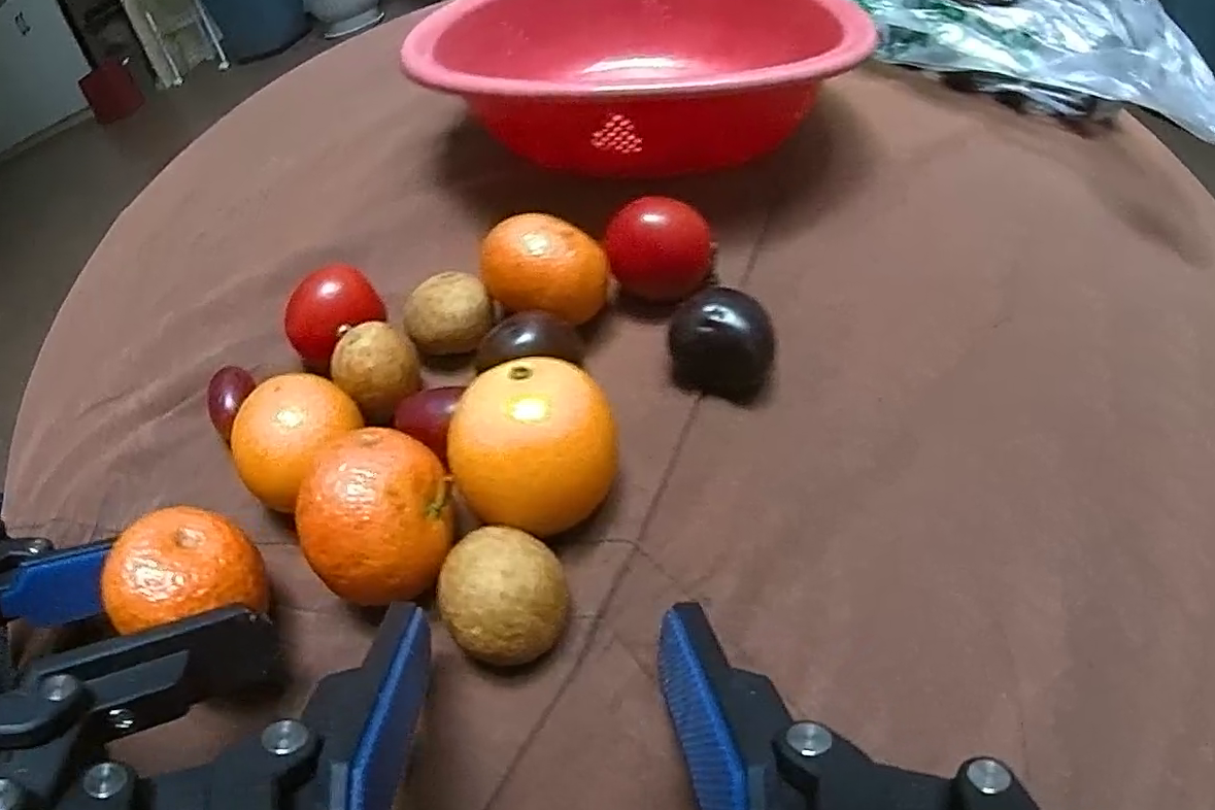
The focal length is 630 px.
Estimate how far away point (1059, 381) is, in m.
0.144
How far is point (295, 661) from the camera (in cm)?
14.0
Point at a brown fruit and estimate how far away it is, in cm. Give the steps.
Pixel: (501, 595)
Edge pixels: (464, 536), (544, 656)
Apparent size = √((544 - 464)² + (656 - 536)²) = 144 px
Physical size ≈ 2.9 cm
Distance = focal length × physical size / apparent size = 630 × 2.9 / 144 = 12.7 cm
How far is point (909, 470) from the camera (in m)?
0.140
